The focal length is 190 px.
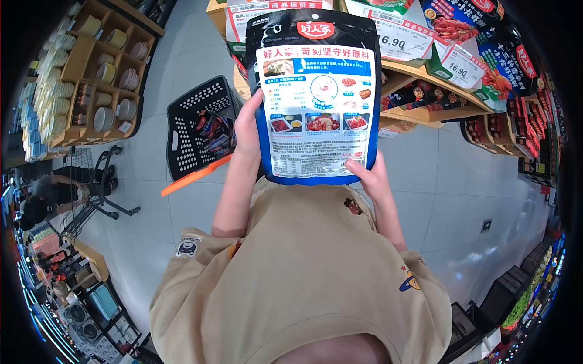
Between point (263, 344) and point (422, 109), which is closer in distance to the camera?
point (263, 344)

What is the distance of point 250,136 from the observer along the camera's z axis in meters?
0.23

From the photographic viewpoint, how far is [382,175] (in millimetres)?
263

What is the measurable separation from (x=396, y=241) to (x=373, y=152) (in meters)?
0.19

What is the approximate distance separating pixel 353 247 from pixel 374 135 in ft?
0.54

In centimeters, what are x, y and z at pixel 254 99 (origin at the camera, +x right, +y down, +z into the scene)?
(-4.0, -10.4, 19.5)

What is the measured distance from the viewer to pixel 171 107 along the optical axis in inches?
32.15

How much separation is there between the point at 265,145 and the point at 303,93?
92 mm

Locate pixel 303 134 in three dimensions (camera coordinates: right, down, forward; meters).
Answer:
(0.018, -0.071, 0.235)

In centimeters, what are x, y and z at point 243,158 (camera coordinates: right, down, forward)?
(-6.4, -4.4, 25.9)

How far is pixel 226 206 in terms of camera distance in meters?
0.31

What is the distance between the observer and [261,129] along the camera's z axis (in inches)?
9.64

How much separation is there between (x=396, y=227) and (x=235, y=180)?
30.2 cm

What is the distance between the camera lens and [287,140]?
0.24m

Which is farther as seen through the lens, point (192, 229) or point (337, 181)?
point (192, 229)

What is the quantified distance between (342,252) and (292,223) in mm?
84

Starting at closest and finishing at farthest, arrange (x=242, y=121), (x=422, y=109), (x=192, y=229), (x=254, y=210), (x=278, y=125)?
(x=242, y=121), (x=278, y=125), (x=192, y=229), (x=254, y=210), (x=422, y=109)

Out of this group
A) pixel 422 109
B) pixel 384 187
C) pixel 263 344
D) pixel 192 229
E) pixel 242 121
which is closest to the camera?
pixel 263 344

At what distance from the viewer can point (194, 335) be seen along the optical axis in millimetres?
119

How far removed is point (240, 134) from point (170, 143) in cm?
80.0

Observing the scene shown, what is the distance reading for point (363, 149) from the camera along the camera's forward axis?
0.824 feet

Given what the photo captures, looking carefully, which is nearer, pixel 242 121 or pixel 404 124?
pixel 242 121

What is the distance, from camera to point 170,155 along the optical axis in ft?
2.55
